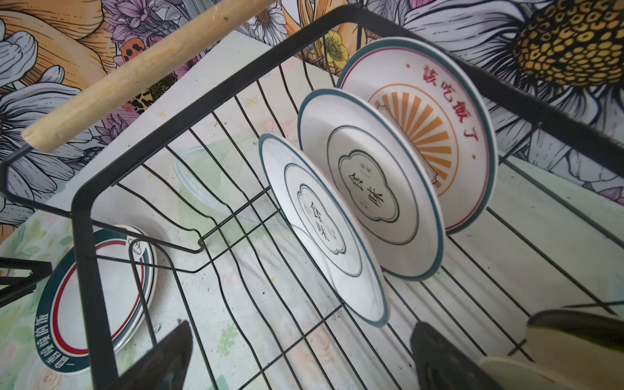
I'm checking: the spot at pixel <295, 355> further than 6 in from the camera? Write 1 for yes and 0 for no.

1

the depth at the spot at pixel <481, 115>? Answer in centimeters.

15 cm

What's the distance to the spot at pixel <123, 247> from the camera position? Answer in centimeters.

33 cm

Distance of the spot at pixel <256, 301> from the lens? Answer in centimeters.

27 cm

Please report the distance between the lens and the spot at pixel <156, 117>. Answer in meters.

0.46 m

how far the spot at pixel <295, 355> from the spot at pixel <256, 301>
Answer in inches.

3 in

